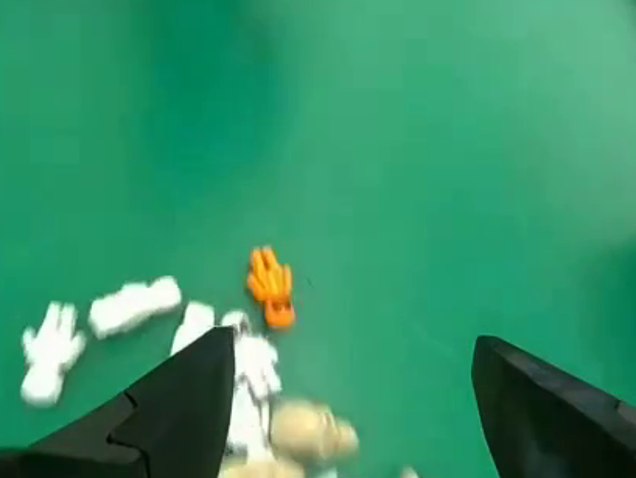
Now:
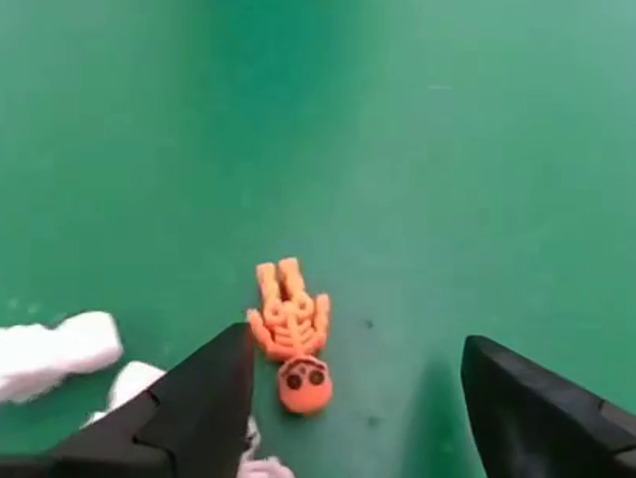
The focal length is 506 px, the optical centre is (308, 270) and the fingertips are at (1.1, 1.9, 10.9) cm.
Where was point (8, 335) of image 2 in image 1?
[130, 289]
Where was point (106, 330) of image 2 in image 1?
[173, 290]
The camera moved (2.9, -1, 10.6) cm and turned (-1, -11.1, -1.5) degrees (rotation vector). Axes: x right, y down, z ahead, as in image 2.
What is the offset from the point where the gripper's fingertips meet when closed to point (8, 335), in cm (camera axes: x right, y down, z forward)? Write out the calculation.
Match in image 1: (130, 289)
Lens distortion: small
With the camera's turn undone = (130, 289) rotated by (1, 11.1, 1.5) degrees = (234, 276)
Parallax in x = 234 - 8 = 226 px
Pixels from centre = 234 - 308 = -74 px
Depth = (focal length * move right - pixels from centre * move ahead) / parallax = (506 * 2.9 - (-74) * 10.6) / 226 = (1467.4 - (-784.4)) / 226 = 2251.8 / 226 = 10.0 cm
Right of the camera = (x - centre x) * depth / focal length = (8 - 308) * 10.0 / 506 = -5.9 cm
Down from the camera = (y - centre y) * depth / focal length = (335 - 270) * 10.0 / 506 = 1.3 cm
Offset = (right, down, depth) - fingertips = (-5.9, 1.3, 10.0) - (1.1, 1.9, 10.9) = (-7.0, -0.6, -0.9) cm
Is that point where the fingertips would close? no
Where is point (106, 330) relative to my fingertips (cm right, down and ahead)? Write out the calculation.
Match in image 1: (173, 290)
Lens distortion: small
With the camera's turn undone = (173, 290) rotated by (1, 11.1, 1.5) degrees = (274, 278)
Parallax in x = 274 - 106 = 168 px
Pixels from centre = 274 - 308 = -34 px
Depth = (focal length * move right - pixels from centre * move ahead) / parallax = (506 * 2.9 - (-34) * 10.6) / 168 = (1467.4 - (-360.4)) / 168 = 1827.8 / 168 = 10.9 cm
Right of the camera = (x - centre x) * depth / focal length = (106 - 308) * 10.9 / 506 = -4.4 cm
Down from the camera = (y - centre y) * depth / focal length = (330 - 270) * 10.9 / 506 = 1.3 cm
Offset = (right, down, depth) - fingertips = (-4.4, 1.3, 10.9) - (1.1, 1.9, 10.9) = (-5.5, -0.6, 0.0) cm
Is that point where the fingertips would close? no
